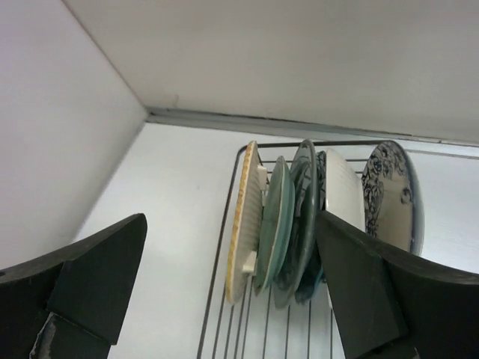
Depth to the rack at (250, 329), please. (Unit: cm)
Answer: Depth: 44.1 centimeters.
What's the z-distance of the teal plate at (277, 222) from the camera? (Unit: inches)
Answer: Depth: 12.7 inches.
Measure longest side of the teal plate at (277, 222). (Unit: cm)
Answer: Somewhere around 14.3 centimeters.
